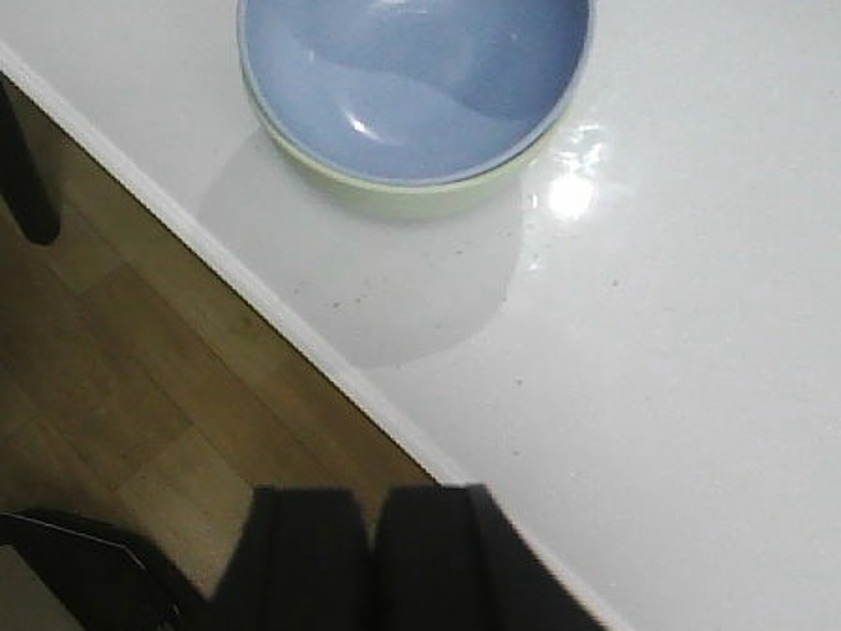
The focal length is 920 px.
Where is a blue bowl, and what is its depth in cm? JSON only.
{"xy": [417, 8], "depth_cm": 40.8}
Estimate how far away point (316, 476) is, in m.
1.08
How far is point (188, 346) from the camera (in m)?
1.15
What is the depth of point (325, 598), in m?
0.09
